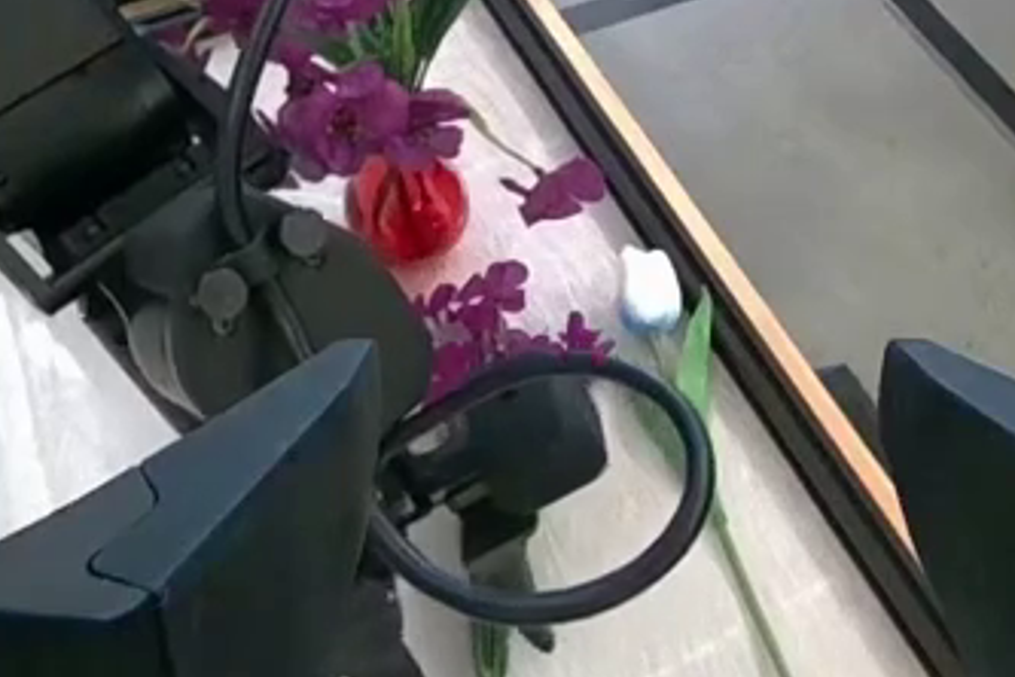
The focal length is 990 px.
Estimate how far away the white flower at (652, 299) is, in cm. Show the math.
Actual size ≈ 4.4 cm
Opposite edges: (652, 251), (652, 333)
Apparent size = 333 − 251 = 82 px
Depth = focal length × actual size / apparent size = 990 × 4.4 / 82 = 53.1 cm
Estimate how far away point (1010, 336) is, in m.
1.575
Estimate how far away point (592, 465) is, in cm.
32.9
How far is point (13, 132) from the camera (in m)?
0.272
